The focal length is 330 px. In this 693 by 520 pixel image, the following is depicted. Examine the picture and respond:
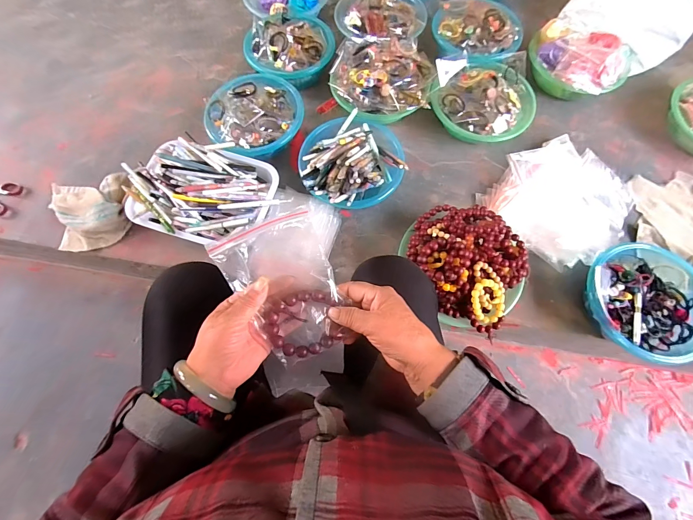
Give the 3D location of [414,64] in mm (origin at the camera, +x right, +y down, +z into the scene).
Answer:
(162, -466, 785)

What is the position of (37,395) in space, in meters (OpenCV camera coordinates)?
(-0.768, 0.337, 0.819)

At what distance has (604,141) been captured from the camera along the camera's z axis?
2.707 feet

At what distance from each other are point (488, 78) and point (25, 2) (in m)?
1.272

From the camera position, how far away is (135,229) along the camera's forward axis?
739mm

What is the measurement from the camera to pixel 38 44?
2.762 ft

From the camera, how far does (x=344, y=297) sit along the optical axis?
0.368 metres

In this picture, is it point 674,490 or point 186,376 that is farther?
point 674,490

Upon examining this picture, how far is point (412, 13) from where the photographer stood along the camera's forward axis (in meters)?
0.871

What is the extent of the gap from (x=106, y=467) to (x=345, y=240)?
537 millimetres

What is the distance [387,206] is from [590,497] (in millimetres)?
589

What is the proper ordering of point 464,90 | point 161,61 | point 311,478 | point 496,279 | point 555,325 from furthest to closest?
point 161,61, point 464,90, point 555,325, point 496,279, point 311,478

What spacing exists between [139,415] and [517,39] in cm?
106.6

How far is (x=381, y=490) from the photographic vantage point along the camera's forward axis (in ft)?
0.685

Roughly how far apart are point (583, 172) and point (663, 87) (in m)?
0.433

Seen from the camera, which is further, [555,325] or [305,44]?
[305,44]

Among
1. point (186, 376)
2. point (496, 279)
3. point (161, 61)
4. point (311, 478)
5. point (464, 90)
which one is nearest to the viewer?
point (311, 478)

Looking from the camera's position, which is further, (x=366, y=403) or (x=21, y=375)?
(x=21, y=375)

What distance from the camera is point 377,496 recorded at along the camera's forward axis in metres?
0.204

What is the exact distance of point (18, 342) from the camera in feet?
2.832

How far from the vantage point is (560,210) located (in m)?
0.725

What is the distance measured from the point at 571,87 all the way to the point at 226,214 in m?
0.853

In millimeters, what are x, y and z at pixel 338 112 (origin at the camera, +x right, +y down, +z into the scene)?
(-21, -382, 854)
